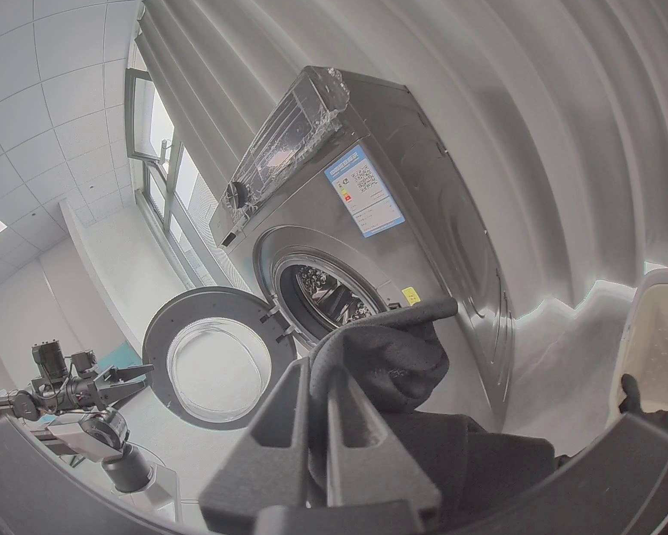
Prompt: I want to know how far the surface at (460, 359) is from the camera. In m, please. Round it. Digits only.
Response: 0.34

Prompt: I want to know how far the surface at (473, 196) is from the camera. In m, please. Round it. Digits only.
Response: 0.53

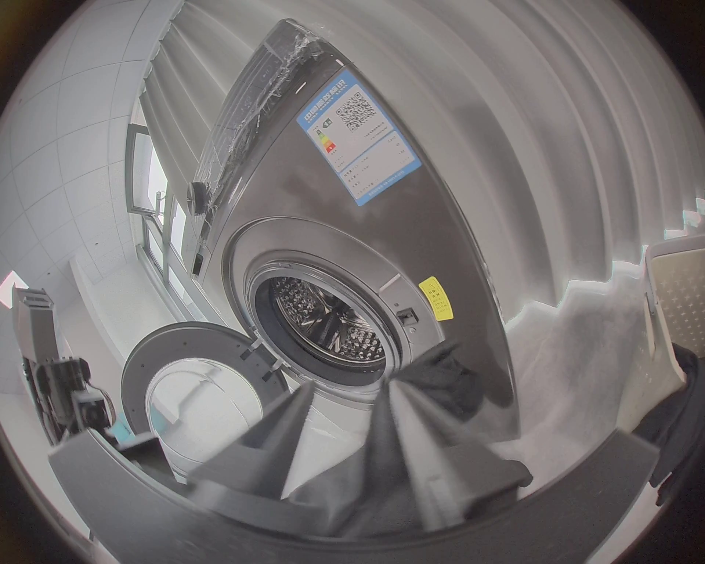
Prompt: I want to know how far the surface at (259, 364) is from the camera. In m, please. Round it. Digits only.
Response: 0.42

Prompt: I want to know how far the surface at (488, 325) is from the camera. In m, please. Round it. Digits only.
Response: 0.18

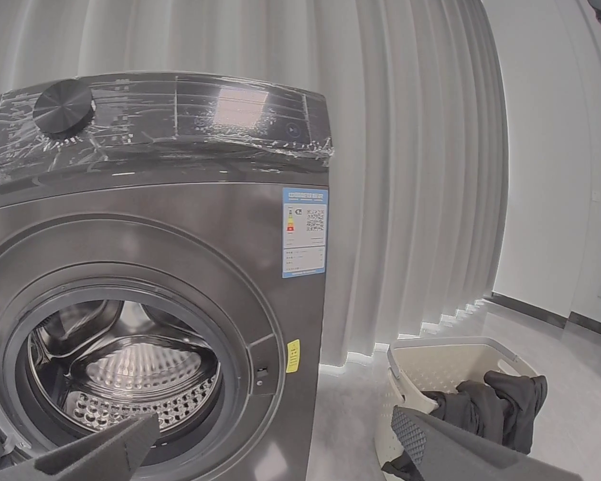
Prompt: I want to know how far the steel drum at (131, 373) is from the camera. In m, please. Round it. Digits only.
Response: 0.45

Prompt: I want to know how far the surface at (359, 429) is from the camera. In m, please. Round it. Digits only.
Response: 0.67

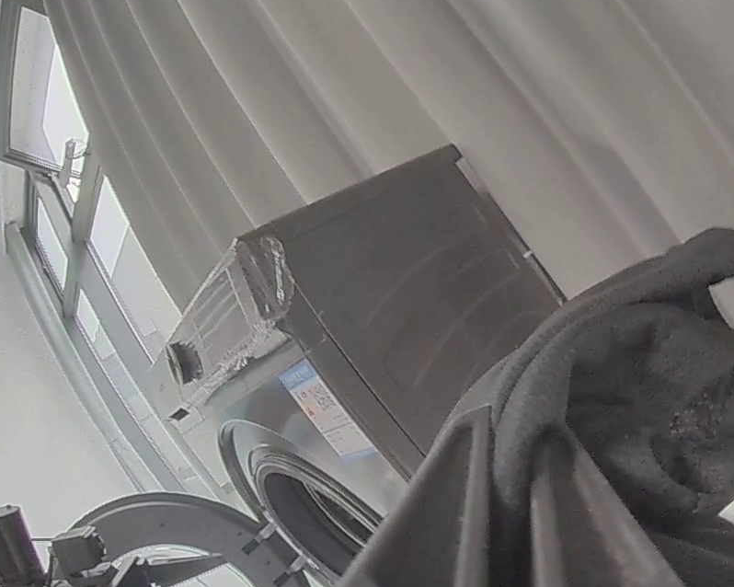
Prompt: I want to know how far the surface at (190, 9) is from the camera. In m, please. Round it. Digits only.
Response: 1.03

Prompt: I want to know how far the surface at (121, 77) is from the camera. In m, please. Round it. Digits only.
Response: 1.31

